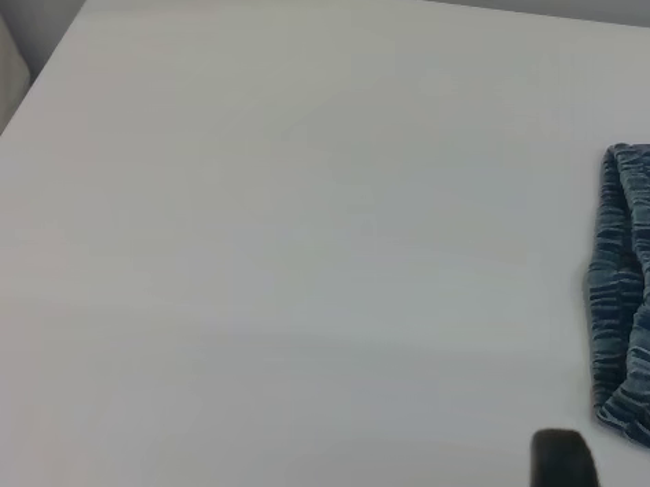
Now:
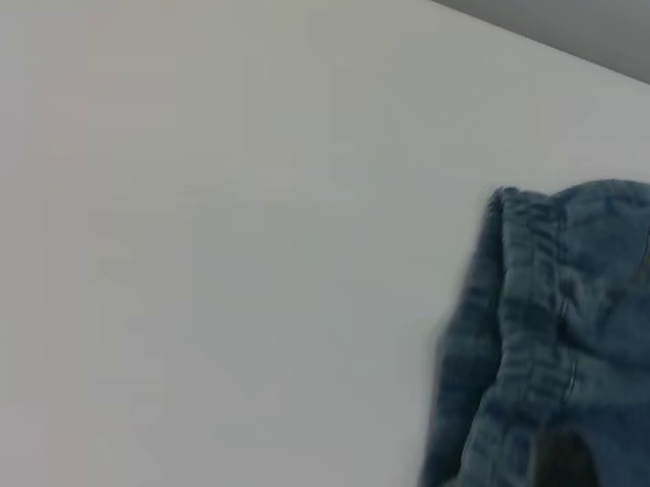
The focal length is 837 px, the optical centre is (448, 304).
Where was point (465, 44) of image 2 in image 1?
[553, 41]
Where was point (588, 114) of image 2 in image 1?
out of view
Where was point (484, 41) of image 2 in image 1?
[570, 35]
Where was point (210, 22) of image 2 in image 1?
[335, 69]
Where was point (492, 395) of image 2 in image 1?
[644, 311]
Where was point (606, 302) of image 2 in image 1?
out of view
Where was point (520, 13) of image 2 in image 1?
[597, 10]
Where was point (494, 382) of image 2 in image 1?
[642, 301]
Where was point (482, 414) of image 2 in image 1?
[637, 328]
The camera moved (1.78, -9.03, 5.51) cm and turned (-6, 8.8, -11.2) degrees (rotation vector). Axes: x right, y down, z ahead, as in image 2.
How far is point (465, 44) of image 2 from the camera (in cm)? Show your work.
In image 1: (553, 41)
Lens distortion: small
Without the rotation = (553, 41) rotated by (6, -8.8, 11.2) degrees = (485, -41)
Parallax in y = -41 − 44 = -85 px
Pixels from centre = -41 − 304 = -345 px
Depth = (focal length × move down − pixels from centre × move ahead) ÷ parallax = (837 × (-9.03) − (-345) × 5.51) ÷ (-85) = (-7558.11 − (-1900.95)) ÷ (-85) = -5657.16 ÷ (-85) = 66.6 cm
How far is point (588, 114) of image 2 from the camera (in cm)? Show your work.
In image 1: out of view, so can't triangulate
Depth by eye ≈ 67.9 cm
